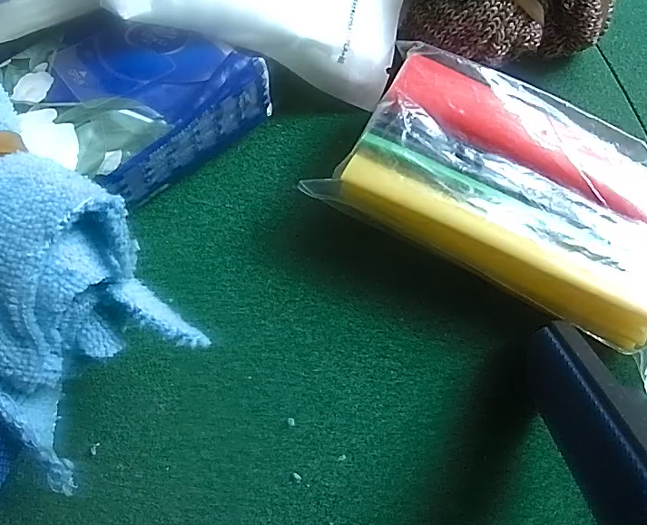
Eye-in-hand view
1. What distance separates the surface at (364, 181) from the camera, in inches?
4.2
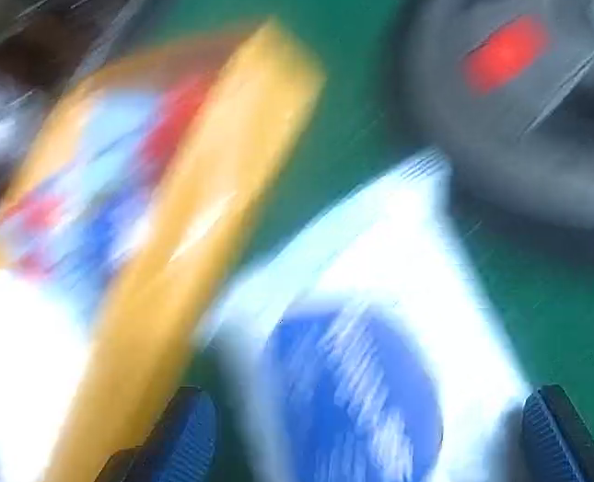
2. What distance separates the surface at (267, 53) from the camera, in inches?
8.0
